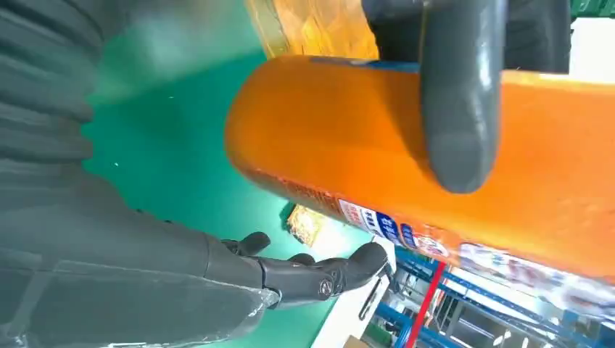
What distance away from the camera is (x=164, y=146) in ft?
0.906

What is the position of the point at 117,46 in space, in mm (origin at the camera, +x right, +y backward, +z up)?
(-133, -217, 91)

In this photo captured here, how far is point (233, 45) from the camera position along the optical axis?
0.971ft

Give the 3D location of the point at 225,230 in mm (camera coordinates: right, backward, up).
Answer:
(-102, -385, -67)

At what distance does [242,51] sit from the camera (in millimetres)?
308

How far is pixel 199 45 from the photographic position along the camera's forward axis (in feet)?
0.880

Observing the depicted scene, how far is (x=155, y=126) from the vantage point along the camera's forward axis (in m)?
0.262

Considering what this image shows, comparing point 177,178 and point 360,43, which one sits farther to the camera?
point 360,43

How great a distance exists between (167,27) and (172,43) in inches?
0.48

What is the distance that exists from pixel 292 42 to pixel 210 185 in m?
0.185

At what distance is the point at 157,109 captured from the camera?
259mm

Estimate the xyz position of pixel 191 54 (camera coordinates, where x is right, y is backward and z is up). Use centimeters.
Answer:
(-10.0, -26.5, 10.4)

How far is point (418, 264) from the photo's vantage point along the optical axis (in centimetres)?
249.3

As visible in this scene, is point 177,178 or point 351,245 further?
point 351,245

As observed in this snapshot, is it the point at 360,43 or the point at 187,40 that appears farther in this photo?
the point at 360,43

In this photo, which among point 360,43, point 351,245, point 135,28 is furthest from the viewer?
point 351,245

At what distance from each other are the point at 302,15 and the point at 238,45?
0.095 metres

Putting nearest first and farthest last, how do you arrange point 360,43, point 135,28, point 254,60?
point 135,28 < point 254,60 < point 360,43

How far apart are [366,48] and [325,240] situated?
14.08 inches

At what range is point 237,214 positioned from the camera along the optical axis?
0.394 meters

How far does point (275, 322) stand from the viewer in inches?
22.38

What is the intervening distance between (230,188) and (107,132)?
0.153 m
